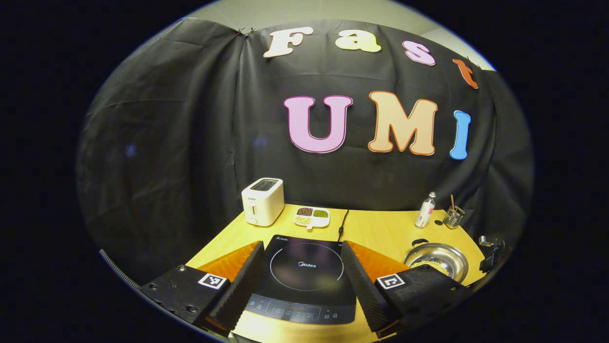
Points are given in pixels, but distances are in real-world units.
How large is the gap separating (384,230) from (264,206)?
0.503m

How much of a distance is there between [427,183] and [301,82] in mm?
820

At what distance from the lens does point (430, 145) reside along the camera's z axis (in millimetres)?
530

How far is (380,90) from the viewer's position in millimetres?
536

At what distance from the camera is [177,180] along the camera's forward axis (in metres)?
0.473

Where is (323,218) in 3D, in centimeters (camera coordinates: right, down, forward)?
(8.0, 23.1, 63.5)

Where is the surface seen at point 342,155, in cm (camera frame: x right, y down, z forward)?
(16.3, -7.8, 65.7)

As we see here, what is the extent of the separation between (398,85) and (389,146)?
33.9 centimetres

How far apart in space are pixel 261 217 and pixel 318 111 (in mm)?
551

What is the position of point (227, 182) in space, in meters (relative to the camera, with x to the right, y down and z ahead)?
(-0.414, 0.064, 0.756)

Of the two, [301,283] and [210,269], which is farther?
[301,283]

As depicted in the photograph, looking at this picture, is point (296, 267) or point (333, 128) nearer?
point (296, 267)

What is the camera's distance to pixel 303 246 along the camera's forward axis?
0.417 metres

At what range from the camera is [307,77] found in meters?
0.599

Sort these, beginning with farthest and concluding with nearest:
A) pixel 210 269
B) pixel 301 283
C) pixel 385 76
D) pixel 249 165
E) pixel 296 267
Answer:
pixel 249 165 > pixel 385 76 > pixel 296 267 > pixel 301 283 > pixel 210 269

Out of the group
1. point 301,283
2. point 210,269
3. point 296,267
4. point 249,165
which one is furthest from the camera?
point 249,165

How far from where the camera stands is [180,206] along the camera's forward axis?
0.482m

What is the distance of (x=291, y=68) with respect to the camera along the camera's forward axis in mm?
603

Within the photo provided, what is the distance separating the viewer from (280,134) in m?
0.693

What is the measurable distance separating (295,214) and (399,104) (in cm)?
72.4

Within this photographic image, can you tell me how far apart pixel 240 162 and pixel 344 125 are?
0.546 m

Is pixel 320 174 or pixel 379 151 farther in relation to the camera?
pixel 320 174

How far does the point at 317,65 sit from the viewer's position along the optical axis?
0.573 m
